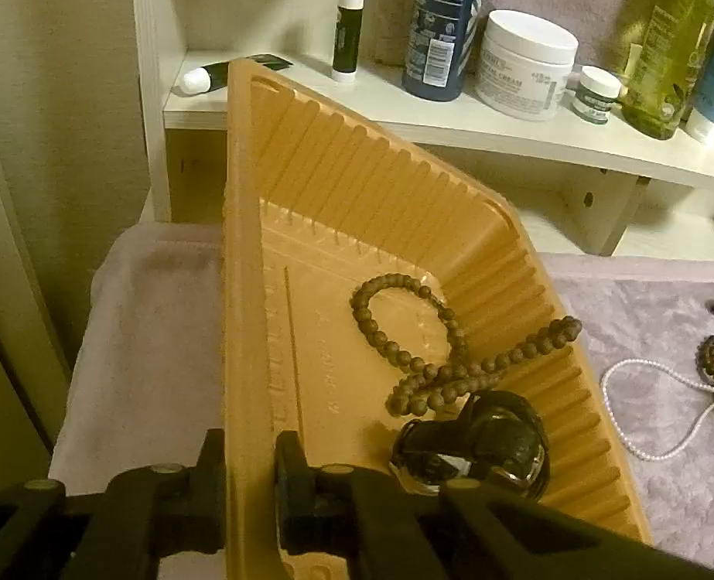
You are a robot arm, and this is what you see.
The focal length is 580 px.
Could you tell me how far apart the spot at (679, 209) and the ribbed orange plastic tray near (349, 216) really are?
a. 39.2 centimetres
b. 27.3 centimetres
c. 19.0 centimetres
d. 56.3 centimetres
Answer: a
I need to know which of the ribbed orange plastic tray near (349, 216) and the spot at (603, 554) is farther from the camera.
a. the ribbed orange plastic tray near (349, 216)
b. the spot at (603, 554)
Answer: a
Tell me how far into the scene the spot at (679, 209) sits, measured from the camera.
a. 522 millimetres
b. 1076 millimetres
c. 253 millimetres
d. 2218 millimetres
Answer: a
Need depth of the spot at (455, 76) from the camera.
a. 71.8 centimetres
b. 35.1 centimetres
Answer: b
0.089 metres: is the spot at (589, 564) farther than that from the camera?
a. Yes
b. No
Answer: b
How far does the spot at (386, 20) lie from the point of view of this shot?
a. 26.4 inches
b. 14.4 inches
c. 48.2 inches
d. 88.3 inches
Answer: b
